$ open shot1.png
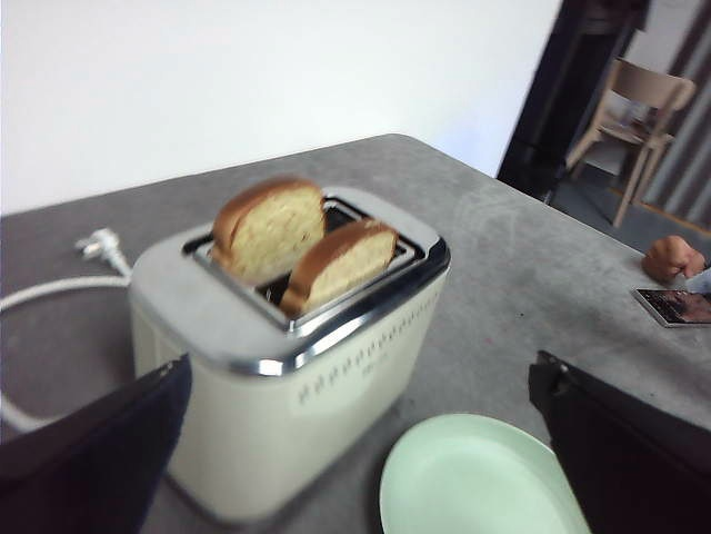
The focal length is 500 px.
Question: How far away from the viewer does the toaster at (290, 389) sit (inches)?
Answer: 12.4 in

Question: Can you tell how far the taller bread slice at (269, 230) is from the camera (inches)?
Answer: 15.3 in

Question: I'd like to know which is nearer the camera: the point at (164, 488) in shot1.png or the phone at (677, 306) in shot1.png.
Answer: The point at (164, 488) in shot1.png

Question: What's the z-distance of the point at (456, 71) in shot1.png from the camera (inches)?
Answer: 49.1 in

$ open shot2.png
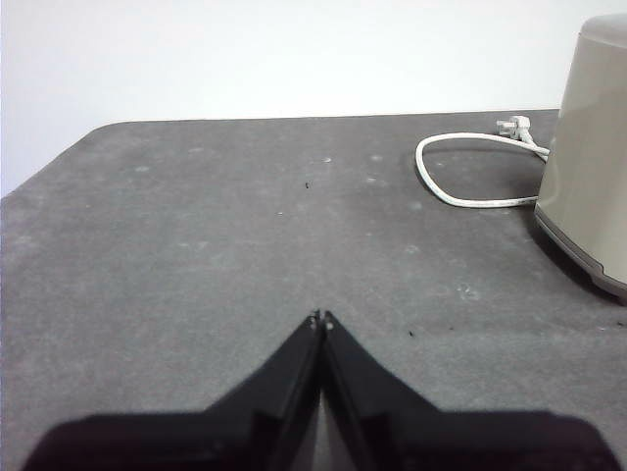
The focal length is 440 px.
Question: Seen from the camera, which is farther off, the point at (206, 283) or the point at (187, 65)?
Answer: The point at (187, 65)

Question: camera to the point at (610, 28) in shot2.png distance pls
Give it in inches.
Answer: 11.9 in

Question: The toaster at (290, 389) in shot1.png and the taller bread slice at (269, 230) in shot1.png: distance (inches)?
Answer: 5.2 in

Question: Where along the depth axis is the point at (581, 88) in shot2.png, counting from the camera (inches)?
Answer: 13.1 in

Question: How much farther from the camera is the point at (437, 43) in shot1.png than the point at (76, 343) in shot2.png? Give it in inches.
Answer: 32.3 in

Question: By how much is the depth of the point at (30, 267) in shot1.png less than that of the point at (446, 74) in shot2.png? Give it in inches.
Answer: 5.9 in

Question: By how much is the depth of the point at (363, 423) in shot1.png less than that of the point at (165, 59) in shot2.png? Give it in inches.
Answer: 10.1 in

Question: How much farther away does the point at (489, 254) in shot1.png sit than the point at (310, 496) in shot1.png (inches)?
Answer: 15.4 in

